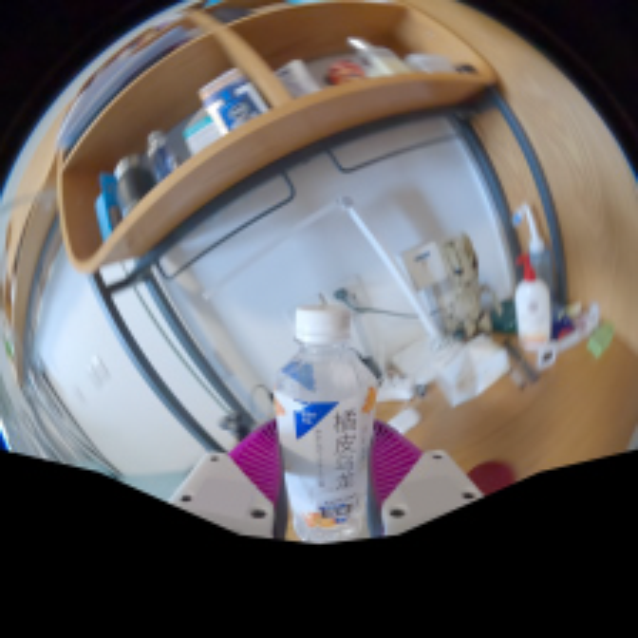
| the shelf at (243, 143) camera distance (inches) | 9.4 |
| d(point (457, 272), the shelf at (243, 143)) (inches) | 15.4 |
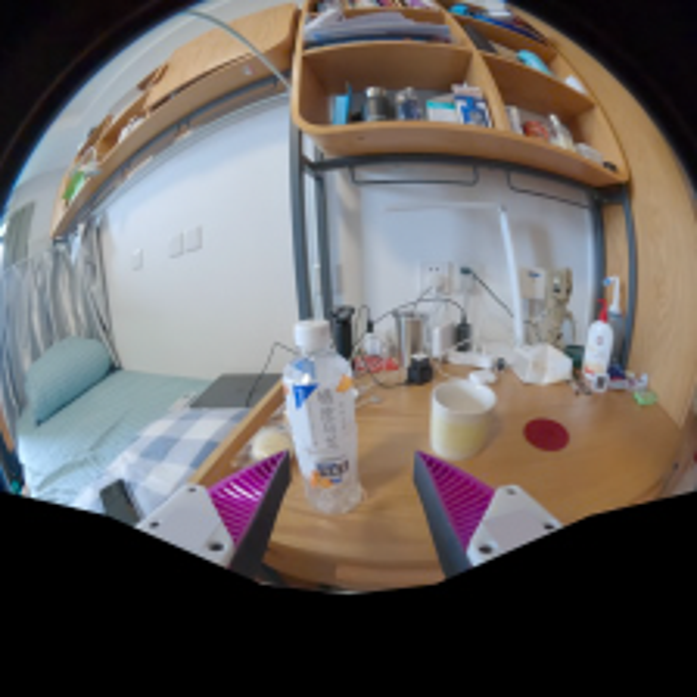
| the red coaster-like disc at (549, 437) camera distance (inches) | 13.4 |
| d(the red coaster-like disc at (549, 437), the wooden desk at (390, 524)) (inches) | 11.8 |
